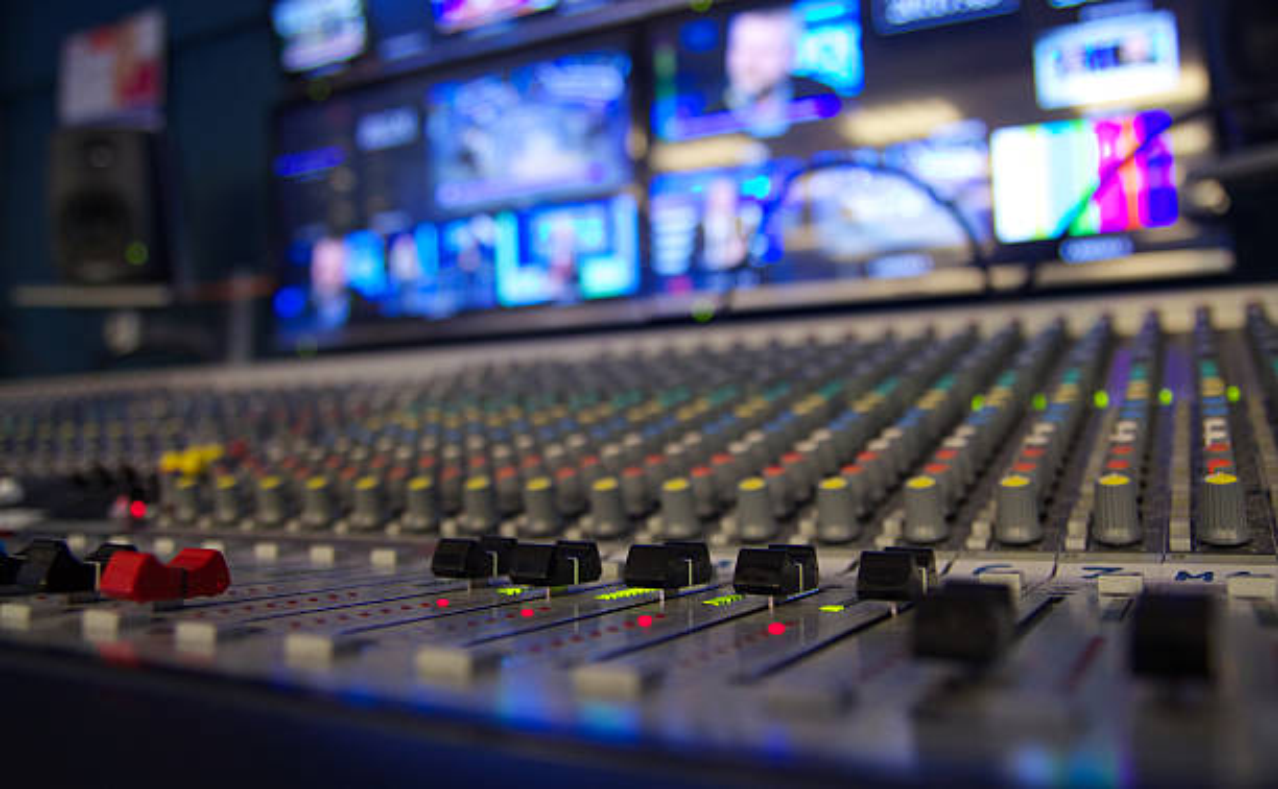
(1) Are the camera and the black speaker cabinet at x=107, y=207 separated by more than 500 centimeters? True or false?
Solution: false
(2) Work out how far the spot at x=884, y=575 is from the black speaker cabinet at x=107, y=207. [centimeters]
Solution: I get 204.9 centimeters.
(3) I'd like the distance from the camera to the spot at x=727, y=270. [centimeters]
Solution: It's 192.1 centimeters away.
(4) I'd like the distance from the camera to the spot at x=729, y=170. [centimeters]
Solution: Depth: 191.1 centimeters.
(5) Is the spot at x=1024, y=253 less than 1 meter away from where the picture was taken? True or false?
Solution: false
